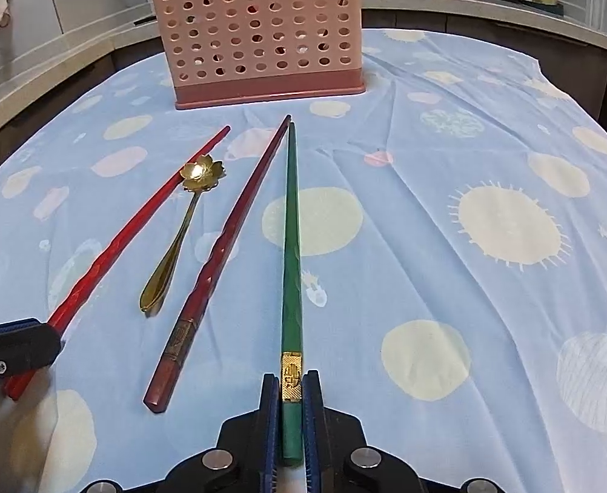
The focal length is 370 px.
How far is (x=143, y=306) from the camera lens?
0.507 feet

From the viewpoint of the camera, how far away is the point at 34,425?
0.376 feet

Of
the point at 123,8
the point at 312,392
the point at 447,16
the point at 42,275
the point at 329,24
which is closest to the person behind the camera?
the point at 312,392

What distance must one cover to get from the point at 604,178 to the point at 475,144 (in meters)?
0.11

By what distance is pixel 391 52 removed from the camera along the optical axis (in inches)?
17.66

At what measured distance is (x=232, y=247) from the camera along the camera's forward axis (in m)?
0.18

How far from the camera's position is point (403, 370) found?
0.13m

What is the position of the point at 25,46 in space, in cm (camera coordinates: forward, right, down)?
(72.8, -76.4, -60.1)

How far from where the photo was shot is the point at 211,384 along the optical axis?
0.13 m

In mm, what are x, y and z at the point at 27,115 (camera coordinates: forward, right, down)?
(519, -493, -259)

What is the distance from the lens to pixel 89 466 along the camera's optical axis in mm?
103

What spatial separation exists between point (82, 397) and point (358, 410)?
111mm

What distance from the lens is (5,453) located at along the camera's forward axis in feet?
0.34

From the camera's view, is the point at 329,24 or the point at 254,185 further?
the point at 329,24

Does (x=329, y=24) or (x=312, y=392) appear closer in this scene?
(x=312, y=392)

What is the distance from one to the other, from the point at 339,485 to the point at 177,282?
5.01 inches

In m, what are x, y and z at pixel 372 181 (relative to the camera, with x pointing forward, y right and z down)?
(0.215, 0.040, -0.038)

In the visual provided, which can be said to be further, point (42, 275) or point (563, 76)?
point (563, 76)

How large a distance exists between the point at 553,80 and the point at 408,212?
0.94 meters

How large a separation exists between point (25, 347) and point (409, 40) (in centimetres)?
57.8

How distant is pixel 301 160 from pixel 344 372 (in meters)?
0.15

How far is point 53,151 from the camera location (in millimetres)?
327

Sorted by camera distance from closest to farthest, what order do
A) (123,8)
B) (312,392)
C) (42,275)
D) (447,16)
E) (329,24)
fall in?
(312,392) → (42,275) → (329,24) → (447,16) → (123,8)
